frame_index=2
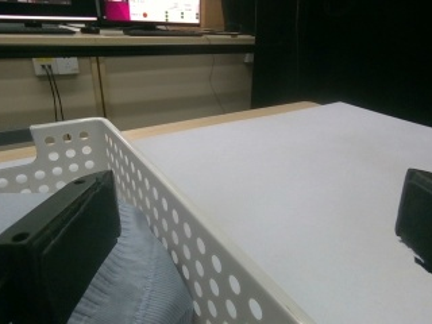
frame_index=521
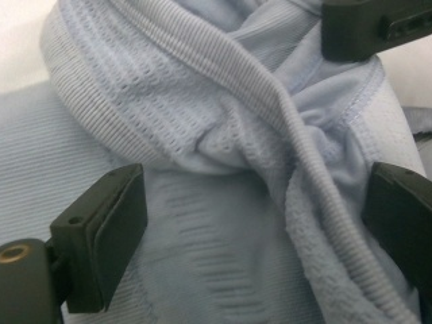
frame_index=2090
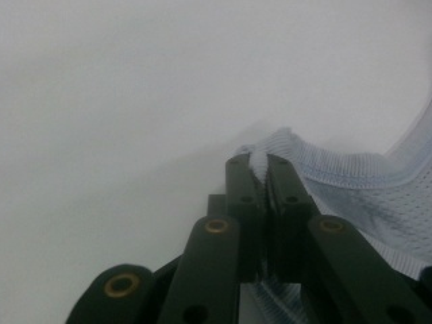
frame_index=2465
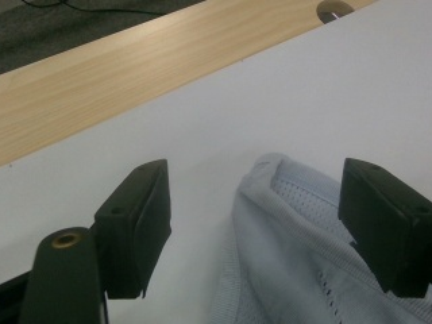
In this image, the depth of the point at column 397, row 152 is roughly 9.5 in.
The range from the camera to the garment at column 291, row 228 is 7.4 in.
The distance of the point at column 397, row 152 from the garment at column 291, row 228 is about 5.0 in.
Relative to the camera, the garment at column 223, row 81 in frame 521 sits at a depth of 3.8 in.
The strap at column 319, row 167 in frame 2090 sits 4.0 in from the camera.
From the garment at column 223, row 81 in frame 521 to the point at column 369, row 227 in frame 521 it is 2.6 in.
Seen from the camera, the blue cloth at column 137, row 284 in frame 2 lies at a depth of 6.1 in.
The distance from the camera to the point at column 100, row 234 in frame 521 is 2.6 in.
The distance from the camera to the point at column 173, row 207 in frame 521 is 4.4 in.
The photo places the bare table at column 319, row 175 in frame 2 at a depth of 14.7 in.
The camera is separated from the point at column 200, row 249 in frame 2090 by 2.5 in.
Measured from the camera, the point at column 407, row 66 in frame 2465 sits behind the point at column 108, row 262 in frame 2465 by 8.2 in.
